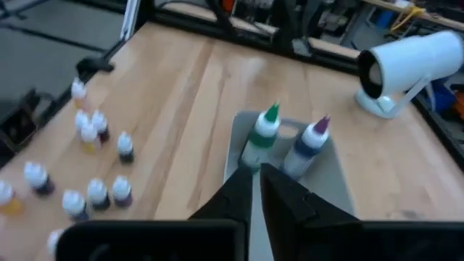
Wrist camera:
Q: Which appears later when sweeping across the photo from right to left, the green-topped bottle at (263, 134) or the small dark food coloring bottle at (121, 185)?
A: The small dark food coloring bottle
Q: If the arm reached for the image centre instead of the small dark food coloring bottle at (121, 185), which way would it be off from the small dark food coloring bottle at (121, 185), left or right?
A: Right
Q: Of the two sideways gaps around the grey tray at (322, 180), is the gap to the left border the smaller one?
A: No
